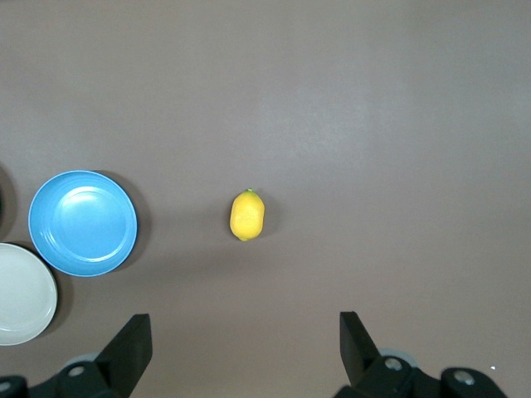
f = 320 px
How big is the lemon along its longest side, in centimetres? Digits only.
9.2
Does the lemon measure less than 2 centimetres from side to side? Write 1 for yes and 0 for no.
0
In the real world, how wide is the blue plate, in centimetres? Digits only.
19.1
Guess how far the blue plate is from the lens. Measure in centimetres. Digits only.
59.2
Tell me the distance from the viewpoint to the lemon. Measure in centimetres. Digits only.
54.1
